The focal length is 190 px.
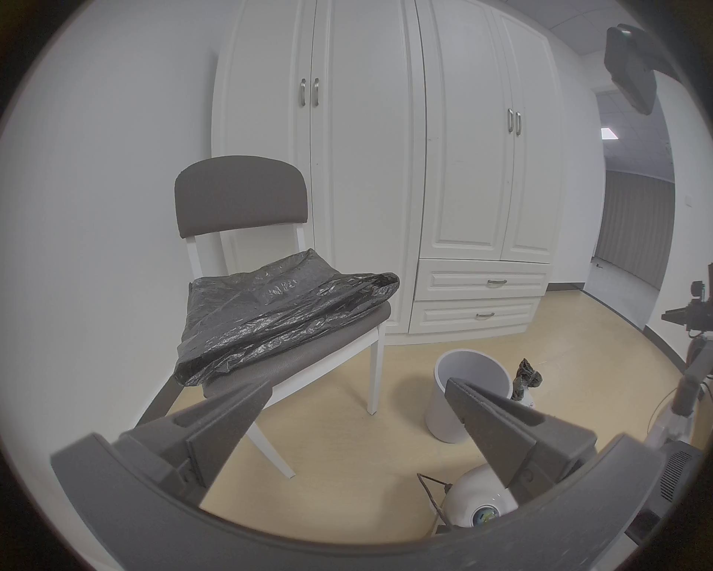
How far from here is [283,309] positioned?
0.880 ft

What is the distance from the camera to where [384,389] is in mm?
689

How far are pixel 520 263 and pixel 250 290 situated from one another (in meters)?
1.062

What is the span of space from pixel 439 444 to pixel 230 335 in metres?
0.660

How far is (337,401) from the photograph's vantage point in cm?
64.0

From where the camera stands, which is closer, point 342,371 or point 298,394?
point 298,394

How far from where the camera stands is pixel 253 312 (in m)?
0.261

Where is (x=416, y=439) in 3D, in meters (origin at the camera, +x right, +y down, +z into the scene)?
(0.192, 0.487, 0.496)

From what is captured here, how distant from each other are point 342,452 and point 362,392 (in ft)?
0.791

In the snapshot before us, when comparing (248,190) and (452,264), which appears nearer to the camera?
(248,190)

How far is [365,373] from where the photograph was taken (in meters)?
0.774

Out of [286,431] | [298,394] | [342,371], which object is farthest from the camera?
[342,371]

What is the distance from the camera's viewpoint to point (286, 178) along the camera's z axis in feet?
1.711

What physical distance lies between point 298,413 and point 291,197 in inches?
28.48

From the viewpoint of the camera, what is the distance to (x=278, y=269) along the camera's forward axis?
508mm

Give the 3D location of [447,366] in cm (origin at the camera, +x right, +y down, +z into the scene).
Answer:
(29.1, 25.4, 54.7)

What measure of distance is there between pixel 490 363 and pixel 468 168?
68.1 cm

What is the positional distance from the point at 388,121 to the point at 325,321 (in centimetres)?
66.9

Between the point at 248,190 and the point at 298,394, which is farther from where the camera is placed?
the point at 298,394

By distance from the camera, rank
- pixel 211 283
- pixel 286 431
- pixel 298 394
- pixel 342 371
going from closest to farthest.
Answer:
pixel 211 283
pixel 286 431
pixel 298 394
pixel 342 371

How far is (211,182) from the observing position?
15.02 inches

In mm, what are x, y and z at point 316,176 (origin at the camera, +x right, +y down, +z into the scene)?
(-136, -375, 598)

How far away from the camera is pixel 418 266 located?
73.6 cm
